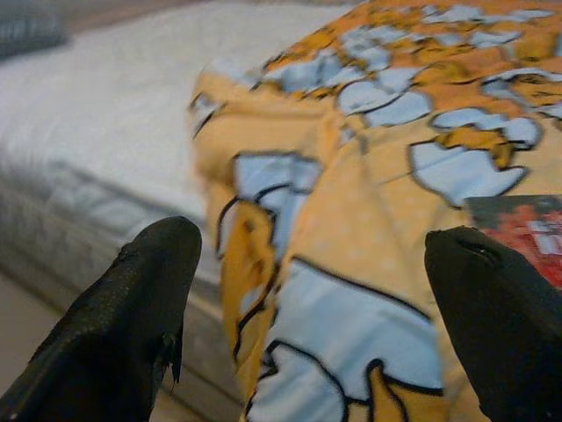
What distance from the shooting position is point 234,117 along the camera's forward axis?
48.1 centimetres

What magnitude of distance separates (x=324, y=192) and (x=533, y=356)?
0.985 ft

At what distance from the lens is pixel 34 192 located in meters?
0.567

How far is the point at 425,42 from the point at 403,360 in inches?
30.07

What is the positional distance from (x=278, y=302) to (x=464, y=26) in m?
0.936

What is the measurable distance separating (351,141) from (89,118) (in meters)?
0.497

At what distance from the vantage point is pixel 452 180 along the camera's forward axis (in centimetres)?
40.5

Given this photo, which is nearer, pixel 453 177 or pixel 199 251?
pixel 199 251

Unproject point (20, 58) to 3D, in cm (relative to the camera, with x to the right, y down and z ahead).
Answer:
(-70.6, -41.2, 95.9)

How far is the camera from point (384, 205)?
14.70 inches

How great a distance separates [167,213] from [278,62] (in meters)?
0.456

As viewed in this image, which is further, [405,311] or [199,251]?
[405,311]

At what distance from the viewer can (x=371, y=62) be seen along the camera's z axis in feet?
2.371

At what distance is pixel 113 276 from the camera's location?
0.069 meters

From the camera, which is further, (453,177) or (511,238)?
(453,177)

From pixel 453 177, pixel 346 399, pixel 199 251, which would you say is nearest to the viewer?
pixel 199 251

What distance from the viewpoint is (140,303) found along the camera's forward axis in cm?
6.5

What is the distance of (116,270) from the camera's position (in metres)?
0.072

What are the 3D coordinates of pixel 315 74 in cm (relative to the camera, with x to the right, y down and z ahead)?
(5.9, -25.7, 66.9)

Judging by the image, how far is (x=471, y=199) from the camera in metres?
0.381

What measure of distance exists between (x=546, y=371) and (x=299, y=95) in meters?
0.608

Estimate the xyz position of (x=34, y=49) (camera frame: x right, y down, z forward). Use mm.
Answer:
(-676, -441, 970)

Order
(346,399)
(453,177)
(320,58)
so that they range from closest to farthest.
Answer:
1. (346,399)
2. (453,177)
3. (320,58)
